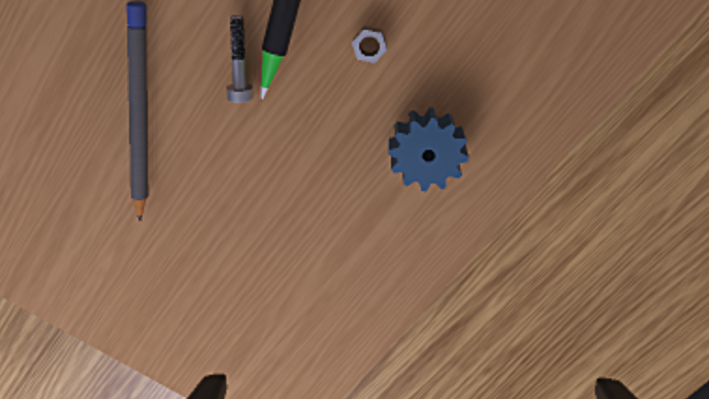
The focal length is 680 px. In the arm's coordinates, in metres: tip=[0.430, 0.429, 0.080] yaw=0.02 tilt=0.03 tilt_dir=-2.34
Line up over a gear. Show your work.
Gear: pixel (427, 150)
Where the gripper would land: (396, 155)
Error right in the image ≈ 0.014 m
Error up in the image ≈ -0.003 m
Image right, in the arm's axes = (cos(yaw), sin(yaw)) = (cos(0.02), sin(0.02)) = (1.000, 0.020)
Image up, in the arm's axes = (-sin(yaw), cos(yaw)) = (-0.020, 1.000)
Move = error right * image right + error up * image up = 0.014 * (1.000, 0.020) + (-0.003) * (-0.020, 1.000) = (0.014, -0.003) m
New position = tip + move = (0.430, 0.429) + (0.014, -0.003) = (0.444, 0.426) m
Length of the move = sqrt(0.014^2 + (-0.003)^2) = 0.014 m
Lined up to begin with (within 0.02 m)? 0.014 < 0.02, so yes
